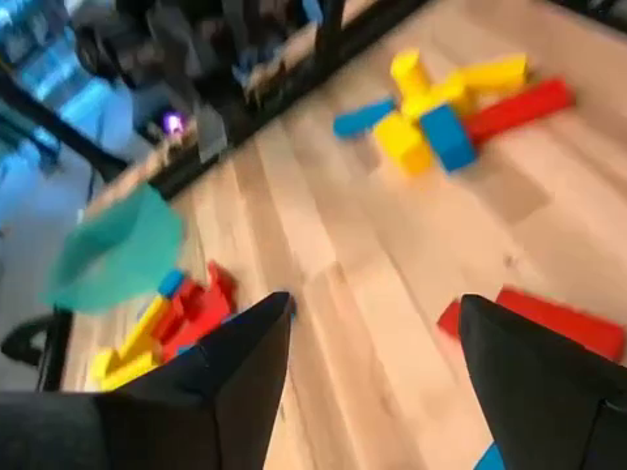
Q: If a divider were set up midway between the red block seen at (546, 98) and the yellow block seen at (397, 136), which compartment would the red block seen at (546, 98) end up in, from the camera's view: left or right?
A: Right.
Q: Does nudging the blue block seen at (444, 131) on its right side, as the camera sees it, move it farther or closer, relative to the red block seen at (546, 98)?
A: Farther.
